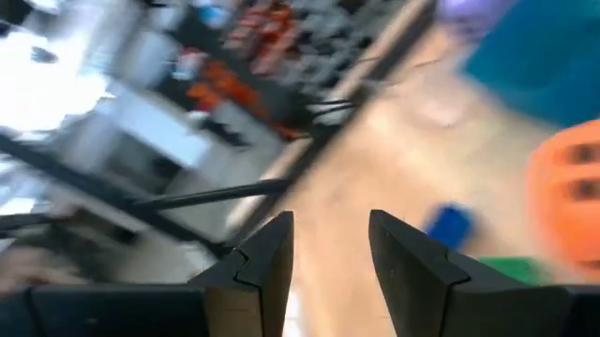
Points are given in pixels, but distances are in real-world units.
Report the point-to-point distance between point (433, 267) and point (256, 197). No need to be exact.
69 centimeters.
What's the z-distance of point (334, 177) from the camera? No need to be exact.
55 centimeters.
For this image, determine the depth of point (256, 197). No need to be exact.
74 centimeters.
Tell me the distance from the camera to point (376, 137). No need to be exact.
51 centimeters.
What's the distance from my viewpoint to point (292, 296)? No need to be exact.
44 centimeters.
